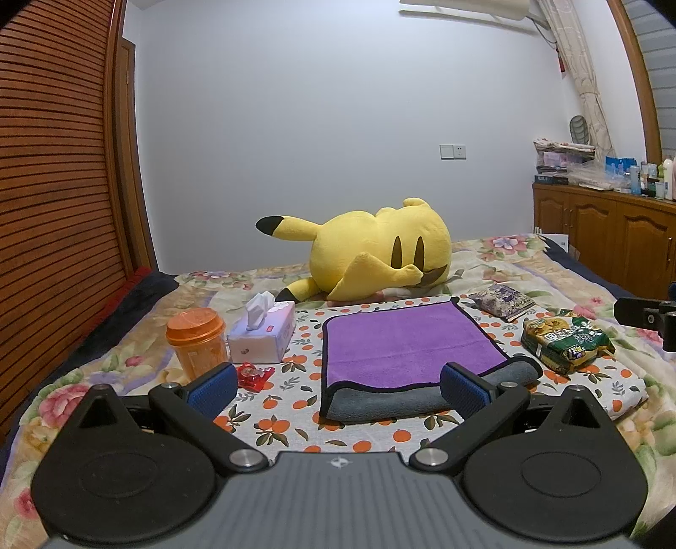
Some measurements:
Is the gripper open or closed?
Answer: The gripper is open.
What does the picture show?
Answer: A gripper faces a bed with a floral bedspread, holding a yellow plush toy, a tissue box, an orange-lidded container, a purple cloth and some packets.
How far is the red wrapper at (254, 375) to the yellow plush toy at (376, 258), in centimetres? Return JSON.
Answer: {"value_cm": 39.9}
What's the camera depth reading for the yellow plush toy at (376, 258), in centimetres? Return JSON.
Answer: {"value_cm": 73.0}
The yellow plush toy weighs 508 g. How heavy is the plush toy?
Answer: 508 g
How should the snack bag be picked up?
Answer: Gently, without crushing it
